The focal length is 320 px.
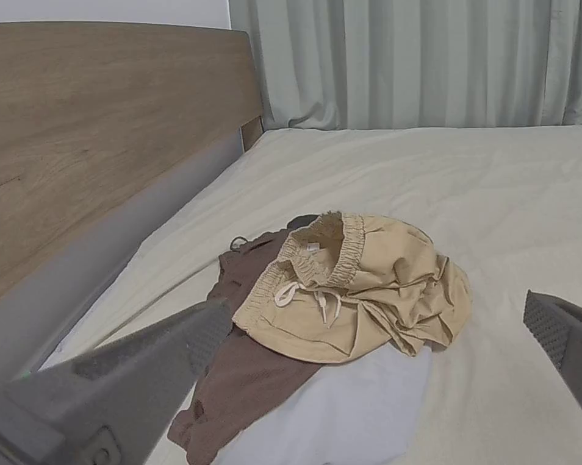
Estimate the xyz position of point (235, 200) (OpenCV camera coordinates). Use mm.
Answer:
(-149, -80, 857)

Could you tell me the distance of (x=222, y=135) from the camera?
3.662 ft

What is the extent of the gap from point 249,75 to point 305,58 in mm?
262

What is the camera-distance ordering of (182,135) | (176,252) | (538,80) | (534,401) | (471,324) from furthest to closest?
(538,80) > (182,135) > (176,252) > (471,324) > (534,401)

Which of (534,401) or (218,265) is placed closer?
(534,401)

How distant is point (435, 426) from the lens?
31.9 centimetres

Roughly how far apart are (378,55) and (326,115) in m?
0.374

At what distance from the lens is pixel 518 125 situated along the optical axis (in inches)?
47.82

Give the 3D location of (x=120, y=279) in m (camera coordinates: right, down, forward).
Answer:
(-0.334, 0.103, 0.622)

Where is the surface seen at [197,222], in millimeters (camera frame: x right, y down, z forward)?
(-224, -18, 780)

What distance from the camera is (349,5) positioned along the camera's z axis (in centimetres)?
109.6

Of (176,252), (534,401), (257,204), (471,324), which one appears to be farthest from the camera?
(257,204)

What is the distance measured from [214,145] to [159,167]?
1.136 ft

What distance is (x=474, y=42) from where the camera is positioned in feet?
3.456

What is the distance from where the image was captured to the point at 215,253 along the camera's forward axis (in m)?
0.660

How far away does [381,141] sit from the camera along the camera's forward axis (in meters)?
1.187

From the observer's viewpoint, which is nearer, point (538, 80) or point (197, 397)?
point (197, 397)

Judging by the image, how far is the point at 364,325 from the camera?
389 millimetres

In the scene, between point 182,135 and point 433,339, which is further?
point 182,135

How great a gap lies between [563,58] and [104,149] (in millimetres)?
1731

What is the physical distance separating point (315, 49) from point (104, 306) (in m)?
1.224

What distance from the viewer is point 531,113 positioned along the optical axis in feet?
3.808

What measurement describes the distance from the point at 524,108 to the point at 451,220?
1071 millimetres
